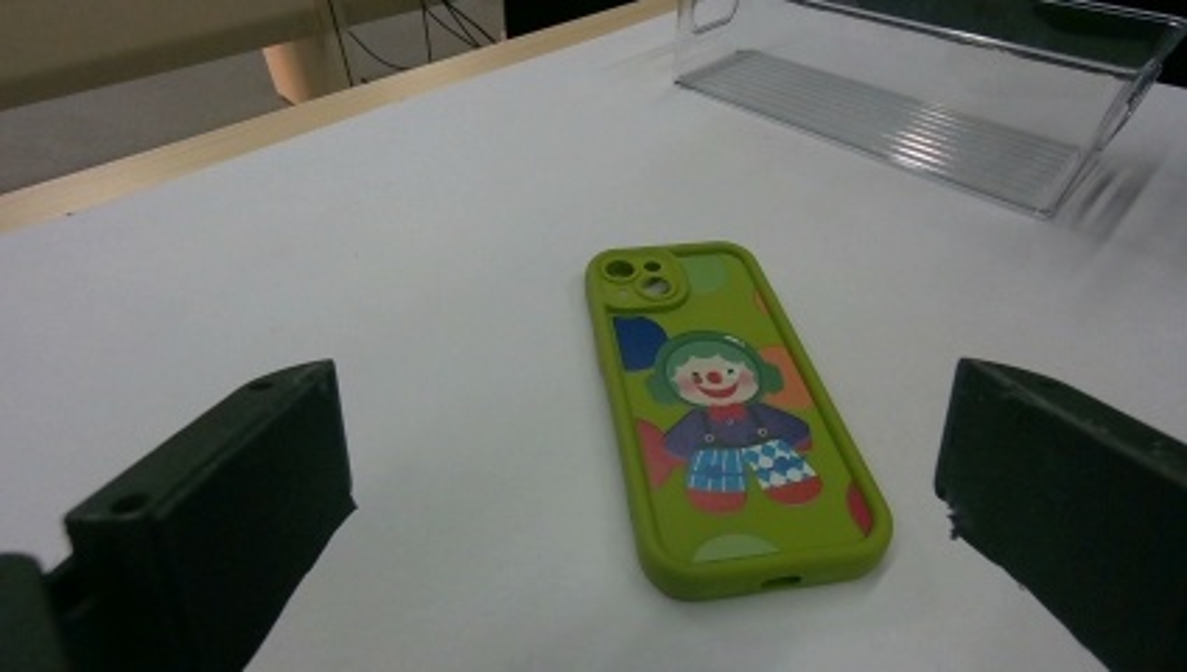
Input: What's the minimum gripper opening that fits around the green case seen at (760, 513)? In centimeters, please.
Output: That'd be about 8 centimeters.
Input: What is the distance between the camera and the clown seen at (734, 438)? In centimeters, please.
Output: Depth: 20 centimeters.
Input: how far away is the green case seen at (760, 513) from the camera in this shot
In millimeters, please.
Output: It's roughly 181 millimeters from the lens.
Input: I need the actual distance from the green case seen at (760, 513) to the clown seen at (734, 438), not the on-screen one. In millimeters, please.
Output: Estimated: 27 millimeters.
